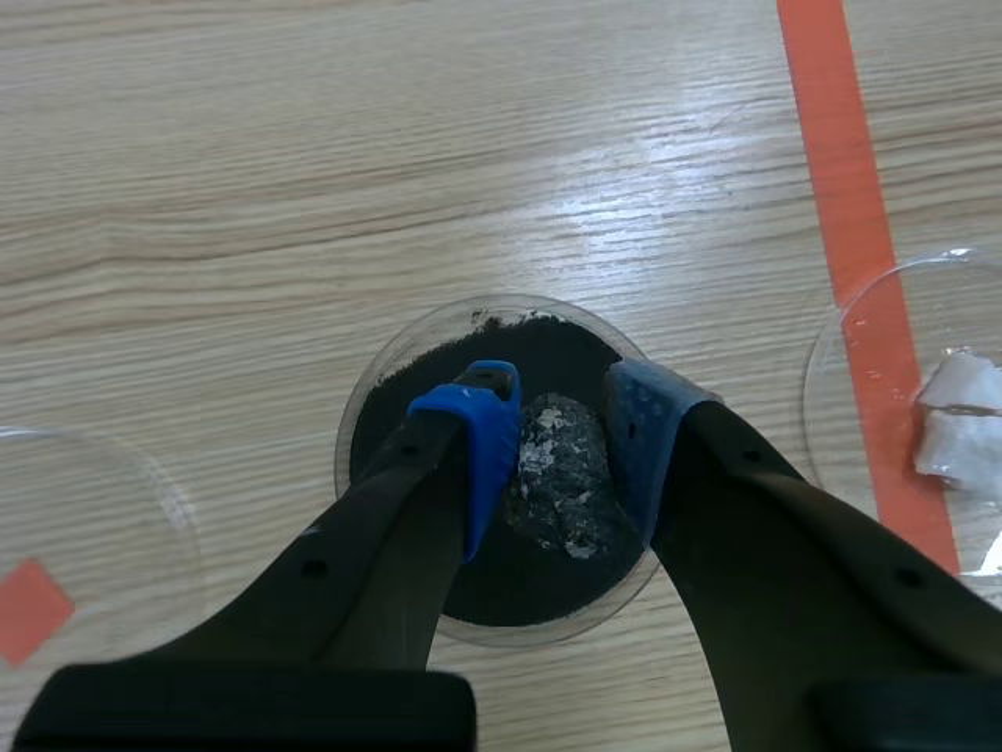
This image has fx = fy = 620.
> Is the dark grey mineral at pixel (562, 478) too wide relative to a 1.2 cm gripper opening?
Yes
> To get to the dark grey mineral at pixel (562, 478), what vertical direction in the photo does the black iron filings at pixel (540, 350) need to move in?
Down
